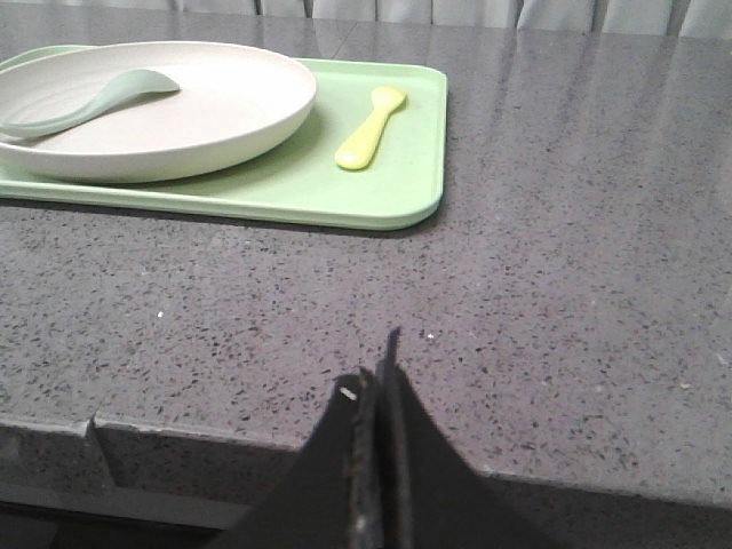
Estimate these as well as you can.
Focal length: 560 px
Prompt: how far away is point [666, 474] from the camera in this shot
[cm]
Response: 18 centimetres

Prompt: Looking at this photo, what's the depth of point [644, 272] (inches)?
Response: 11 inches

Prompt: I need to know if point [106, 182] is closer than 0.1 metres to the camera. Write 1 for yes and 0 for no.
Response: 0

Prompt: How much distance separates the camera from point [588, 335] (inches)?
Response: 9 inches

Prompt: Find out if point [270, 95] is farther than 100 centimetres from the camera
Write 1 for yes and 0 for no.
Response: 0

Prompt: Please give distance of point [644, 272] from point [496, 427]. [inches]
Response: 5 inches

